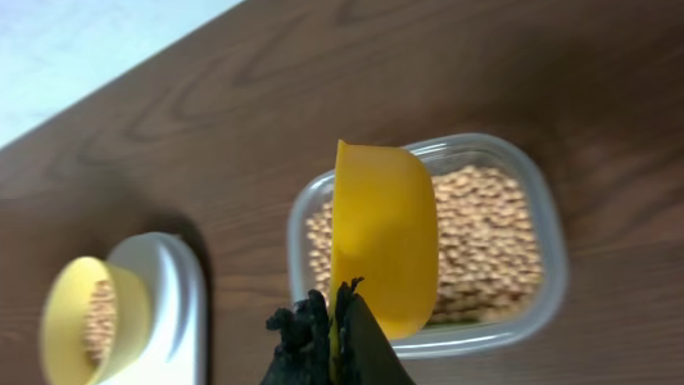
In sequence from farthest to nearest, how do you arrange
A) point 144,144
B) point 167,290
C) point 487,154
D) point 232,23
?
point 144,144, point 232,23, point 167,290, point 487,154

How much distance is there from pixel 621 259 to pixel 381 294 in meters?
0.208

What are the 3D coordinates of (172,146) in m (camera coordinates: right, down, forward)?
(-0.204, -0.055, 0.489)

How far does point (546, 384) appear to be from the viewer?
10.32 inches

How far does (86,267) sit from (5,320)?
332 millimetres

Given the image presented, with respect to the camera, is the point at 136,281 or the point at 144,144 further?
the point at 144,144

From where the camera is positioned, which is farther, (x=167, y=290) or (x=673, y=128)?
(x=167, y=290)

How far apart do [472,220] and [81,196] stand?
54.1 cm

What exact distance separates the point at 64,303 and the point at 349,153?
40.7 centimetres

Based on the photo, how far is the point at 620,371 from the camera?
247 millimetres

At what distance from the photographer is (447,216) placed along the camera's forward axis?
0.268 meters

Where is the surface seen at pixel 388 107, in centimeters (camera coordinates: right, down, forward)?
(3.9, -7.3, 35.8)

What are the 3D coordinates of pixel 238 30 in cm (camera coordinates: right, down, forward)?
(-12.2, -19.1, 47.8)

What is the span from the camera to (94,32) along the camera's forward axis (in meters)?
0.502

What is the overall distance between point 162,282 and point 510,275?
30.6 cm

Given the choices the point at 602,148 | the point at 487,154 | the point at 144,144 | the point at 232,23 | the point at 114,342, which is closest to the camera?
the point at 487,154

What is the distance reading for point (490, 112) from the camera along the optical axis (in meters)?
0.314

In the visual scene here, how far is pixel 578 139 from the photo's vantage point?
0.927 ft

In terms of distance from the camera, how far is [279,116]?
0.416 m

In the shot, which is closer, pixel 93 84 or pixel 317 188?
pixel 317 188

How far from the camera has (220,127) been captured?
1.493 ft

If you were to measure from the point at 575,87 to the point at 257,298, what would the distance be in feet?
0.998

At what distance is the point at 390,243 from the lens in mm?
123
